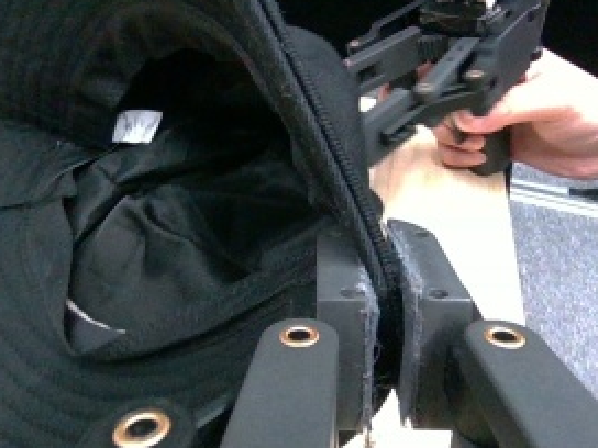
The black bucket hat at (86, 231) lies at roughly 0.248 m from the camera.
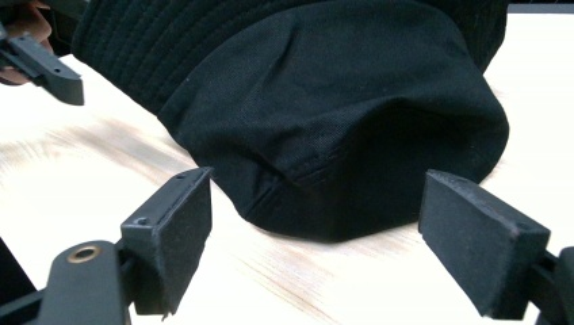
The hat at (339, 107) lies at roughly 0.144 m from the camera.
